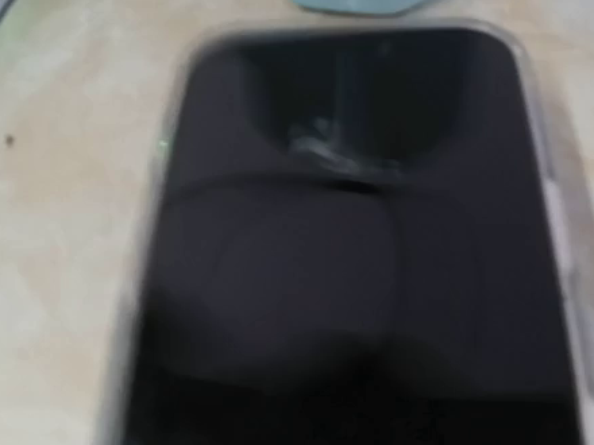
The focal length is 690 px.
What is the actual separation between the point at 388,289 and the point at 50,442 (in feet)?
0.240

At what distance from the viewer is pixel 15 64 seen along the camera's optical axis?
0.216 m

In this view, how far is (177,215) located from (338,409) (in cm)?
5.2

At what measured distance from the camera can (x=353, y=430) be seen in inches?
4.03

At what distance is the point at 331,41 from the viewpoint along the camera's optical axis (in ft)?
0.504

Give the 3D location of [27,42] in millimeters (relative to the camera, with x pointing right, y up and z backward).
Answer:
(-91, 61, -223)

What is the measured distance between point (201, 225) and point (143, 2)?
0.406ft

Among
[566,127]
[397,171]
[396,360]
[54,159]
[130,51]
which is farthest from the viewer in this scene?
[130,51]

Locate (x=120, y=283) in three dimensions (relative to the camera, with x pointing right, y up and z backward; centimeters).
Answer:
(-3.9, -1.4, -15.1)

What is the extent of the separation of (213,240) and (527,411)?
64 mm

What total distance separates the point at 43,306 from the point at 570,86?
0.139 meters

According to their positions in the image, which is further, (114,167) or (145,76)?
(145,76)

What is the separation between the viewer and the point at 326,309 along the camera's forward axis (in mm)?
116

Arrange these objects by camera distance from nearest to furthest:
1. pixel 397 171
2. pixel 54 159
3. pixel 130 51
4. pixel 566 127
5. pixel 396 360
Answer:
pixel 396 360, pixel 397 171, pixel 566 127, pixel 54 159, pixel 130 51

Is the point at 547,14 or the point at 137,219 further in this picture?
the point at 547,14

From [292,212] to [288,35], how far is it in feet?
0.163

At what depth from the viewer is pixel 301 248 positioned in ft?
0.409

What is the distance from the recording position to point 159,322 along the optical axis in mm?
121

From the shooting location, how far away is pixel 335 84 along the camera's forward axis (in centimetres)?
14.6

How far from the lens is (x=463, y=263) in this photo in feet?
0.381

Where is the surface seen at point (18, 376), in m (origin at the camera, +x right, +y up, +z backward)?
(-0.060, -0.033, -0.140)

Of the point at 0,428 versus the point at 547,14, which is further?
the point at 547,14

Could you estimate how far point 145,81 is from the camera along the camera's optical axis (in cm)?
19.6
